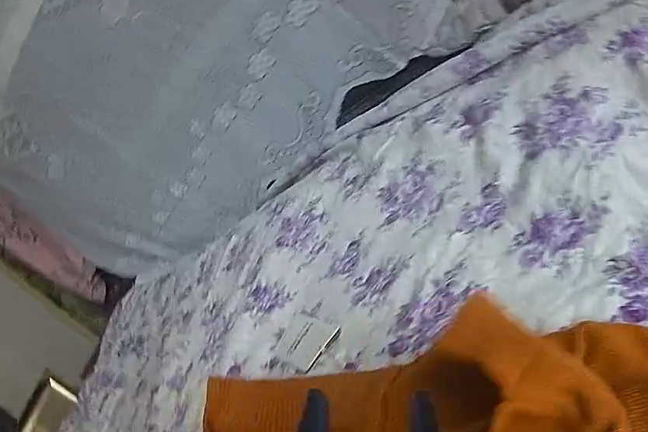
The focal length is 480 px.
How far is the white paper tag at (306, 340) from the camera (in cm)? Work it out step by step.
True size ≈ 4.7 cm
Opposite edges: (289, 364), (322, 320)
Size in the image = sqrt((322 - 289)^2 + (364 - 320)^2) = 55 px
Distance from the camera = focal length * true size / size in the image = 480 * 4.7 / 55 = 41.0 cm
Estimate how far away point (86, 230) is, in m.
1.043
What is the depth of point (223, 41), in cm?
62.2
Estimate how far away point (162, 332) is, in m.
0.828
